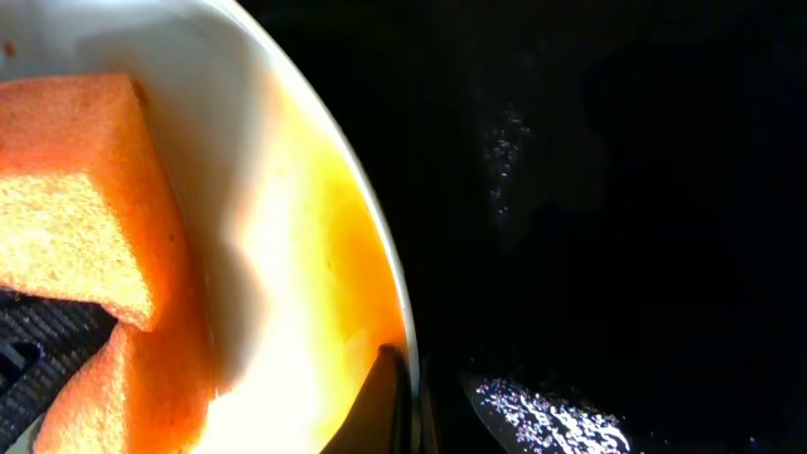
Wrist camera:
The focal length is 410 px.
what sideways move puts the gripper in line with the sponge seen at (93, 246)?
A. 5.7 cm to the right
B. 5.7 cm to the left
Answer: B
Estimate how far from the lens the sponge seen at (93, 246) is.
A. 15.1 cm
B. 10.7 cm
C. 5.4 cm
D. 7.6 cm
Answer: D
Check the wrist cam and decide if the hand goes up or down to aim at the sponge seen at (93, 246).
A. up
B. down
Answer: A
